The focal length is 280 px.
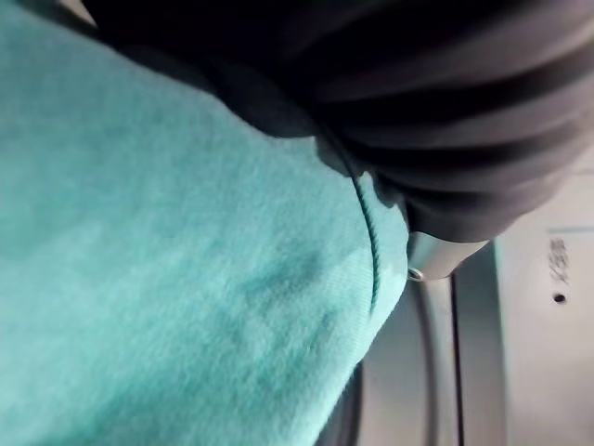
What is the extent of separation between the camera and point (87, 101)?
0.056 metres

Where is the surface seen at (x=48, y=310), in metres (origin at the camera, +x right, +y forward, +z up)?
(-0.044, 0.048, -0.013)

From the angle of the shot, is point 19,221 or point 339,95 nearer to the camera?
point 19,221

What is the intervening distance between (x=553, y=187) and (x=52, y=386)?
109 millimetres

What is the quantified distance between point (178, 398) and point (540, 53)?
9.6 cm

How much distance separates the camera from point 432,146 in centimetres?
7.1

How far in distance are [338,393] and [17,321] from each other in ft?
0.196

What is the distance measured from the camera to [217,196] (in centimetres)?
7.0

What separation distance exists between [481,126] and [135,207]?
79 millimetres

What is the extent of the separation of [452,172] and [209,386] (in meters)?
0.075

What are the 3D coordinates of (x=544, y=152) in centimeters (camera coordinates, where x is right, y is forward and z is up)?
(5.5, 6.5, 1.8)

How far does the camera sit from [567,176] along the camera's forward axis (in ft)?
0.206

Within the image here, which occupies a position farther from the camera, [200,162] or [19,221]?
[200,162]

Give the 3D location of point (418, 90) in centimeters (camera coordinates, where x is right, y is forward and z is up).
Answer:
(2.6, 6.5, 3.3)

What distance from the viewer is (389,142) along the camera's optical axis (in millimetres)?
76

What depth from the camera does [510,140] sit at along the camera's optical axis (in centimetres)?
6.8

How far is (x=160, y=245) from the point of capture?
6.2 centimetres

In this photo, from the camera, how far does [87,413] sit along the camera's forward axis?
0.049 metres

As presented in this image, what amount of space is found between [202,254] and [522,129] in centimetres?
8.0

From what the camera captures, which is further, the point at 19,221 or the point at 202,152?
the point at 202,152

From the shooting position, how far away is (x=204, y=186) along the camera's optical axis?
69 mm
